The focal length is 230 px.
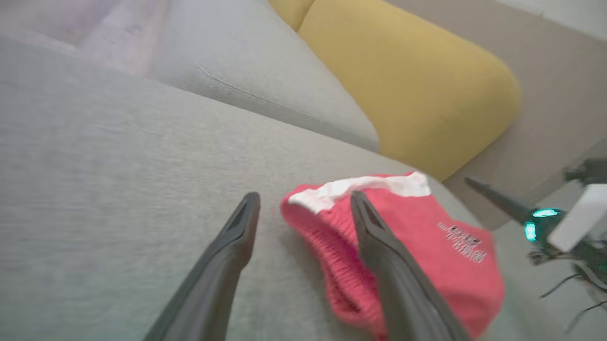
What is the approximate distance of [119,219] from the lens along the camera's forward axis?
0.360 ft

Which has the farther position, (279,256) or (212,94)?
(212,94)

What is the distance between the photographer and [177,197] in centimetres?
13.5

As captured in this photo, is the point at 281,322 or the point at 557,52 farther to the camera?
the point at 557,52

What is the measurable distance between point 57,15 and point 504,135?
168.1 cm

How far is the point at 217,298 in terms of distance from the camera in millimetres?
60

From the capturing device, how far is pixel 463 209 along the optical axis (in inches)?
20.66

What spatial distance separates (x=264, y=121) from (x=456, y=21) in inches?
43.76

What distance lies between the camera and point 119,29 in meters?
0.986

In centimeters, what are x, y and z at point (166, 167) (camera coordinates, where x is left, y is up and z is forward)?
(8.7, 0.9, 14.6)

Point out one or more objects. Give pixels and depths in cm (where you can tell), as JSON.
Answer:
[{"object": "garment", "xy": [427, 237]}, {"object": "yellow cushion", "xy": [402, 80], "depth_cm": 71.6}]

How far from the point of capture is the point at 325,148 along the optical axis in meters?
0.310

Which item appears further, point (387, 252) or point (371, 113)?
point (371, 113)

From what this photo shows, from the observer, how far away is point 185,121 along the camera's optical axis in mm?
192

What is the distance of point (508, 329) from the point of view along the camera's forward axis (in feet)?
0.792

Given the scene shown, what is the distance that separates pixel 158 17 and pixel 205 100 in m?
1.549

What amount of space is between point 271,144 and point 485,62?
2.168 ft

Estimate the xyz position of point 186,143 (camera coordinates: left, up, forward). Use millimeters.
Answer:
(88, 28, 172)
